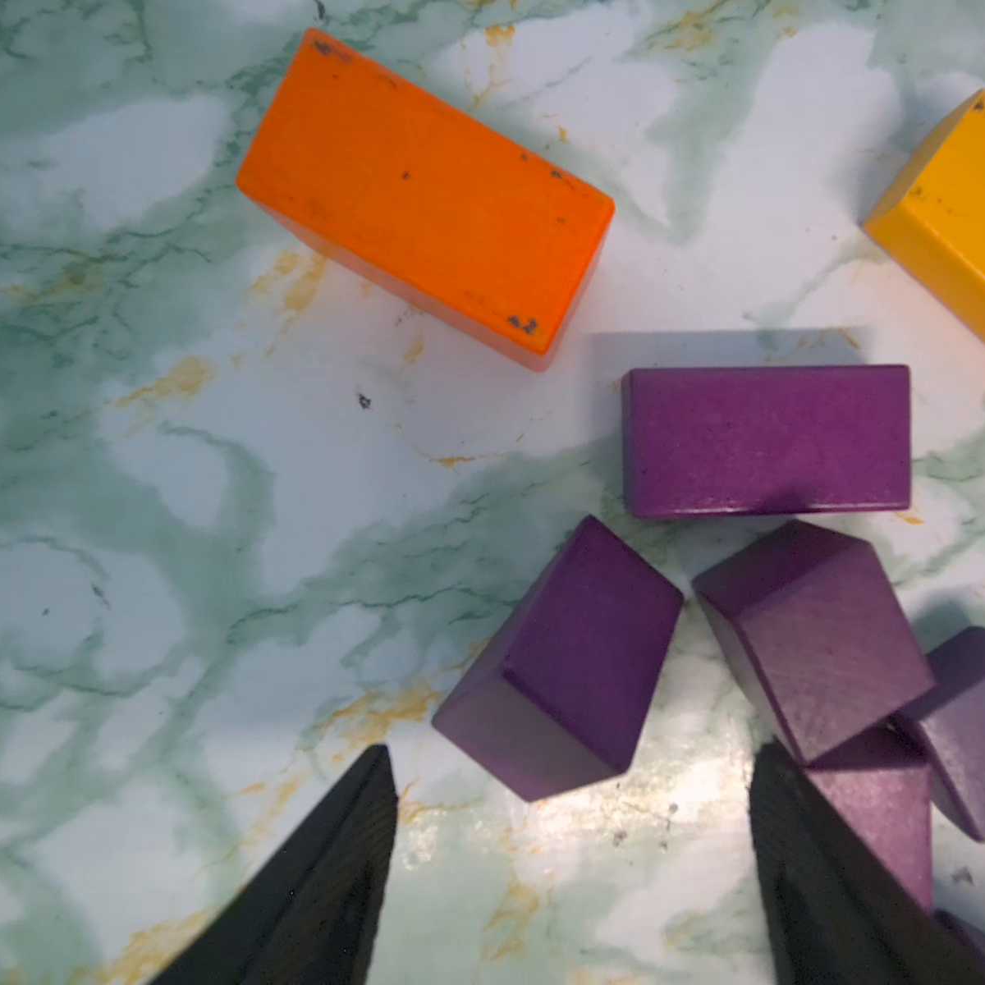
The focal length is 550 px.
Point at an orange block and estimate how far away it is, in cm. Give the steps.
Position in the image: (396, 186)
Edge pixels: (268, 112), (582, 290)
Size in the image = sqrt((582 - 268)^2 + (290 - 112)^2) = 361 px
True size: about 6.0 cm
Depth = focal length * true size / size in the image = 550 * 6.0 / 361 = 9.1 cm
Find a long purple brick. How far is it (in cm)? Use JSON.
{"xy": [807, 617], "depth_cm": 10.2}
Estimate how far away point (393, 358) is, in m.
0.124
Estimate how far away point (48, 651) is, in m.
0.121
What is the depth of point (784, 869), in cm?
8.1
